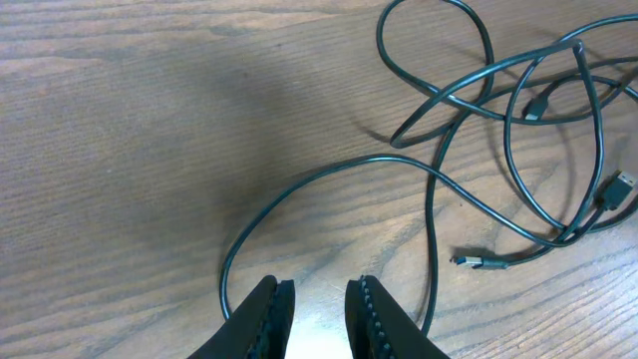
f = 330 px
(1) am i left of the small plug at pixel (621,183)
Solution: yes
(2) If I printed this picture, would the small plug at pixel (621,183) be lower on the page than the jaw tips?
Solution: no
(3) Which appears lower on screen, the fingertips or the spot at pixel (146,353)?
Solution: the spot at pixel (146,353)
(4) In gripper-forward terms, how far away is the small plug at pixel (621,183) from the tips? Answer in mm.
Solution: 164
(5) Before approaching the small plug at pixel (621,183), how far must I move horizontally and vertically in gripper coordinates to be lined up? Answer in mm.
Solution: 246 right and 46 down
